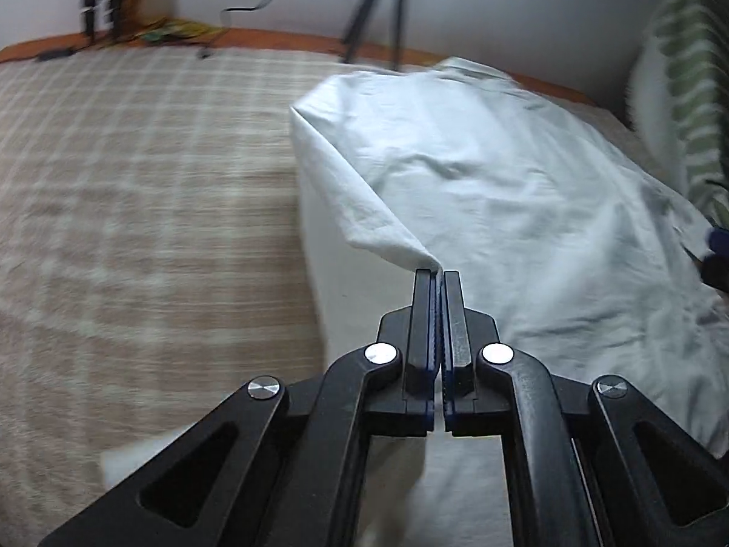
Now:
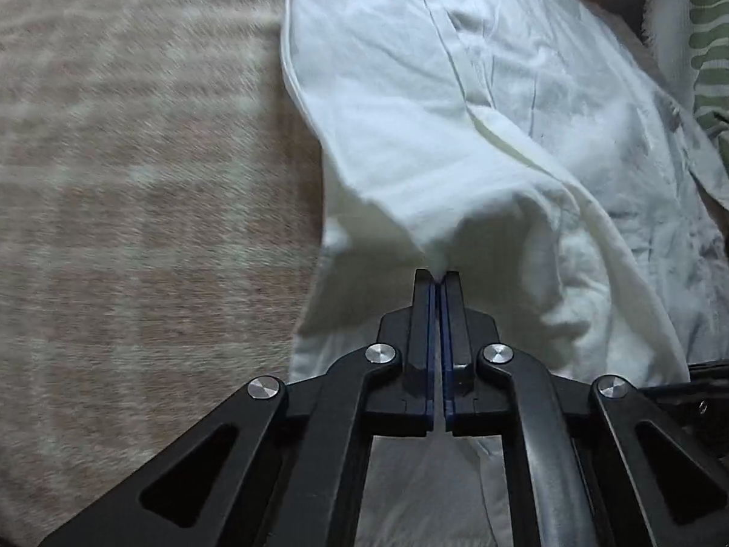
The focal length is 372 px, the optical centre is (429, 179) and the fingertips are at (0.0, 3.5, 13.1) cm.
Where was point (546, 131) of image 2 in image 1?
[538, 257]
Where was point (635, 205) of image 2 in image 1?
[624, 303]
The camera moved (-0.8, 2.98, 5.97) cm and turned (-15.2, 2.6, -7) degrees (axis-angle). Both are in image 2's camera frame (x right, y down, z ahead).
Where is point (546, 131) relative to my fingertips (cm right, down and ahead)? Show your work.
Same point in image 1: (538, 257)
Lens distortion: too large to triangulate
Estimated depth ≈ 25.8 cm
Right of the camera ≈ 8.4 cm
Down from the camera ≈ -3.5 cm
From the fingertips = (right, down, depth) − fingertips = (8.4, -3.5, 25.8) − (0.0, 3.5, 13.1) = (8.4, -7.0, 12.7) cm
Would closing now pinch that exact spot? no
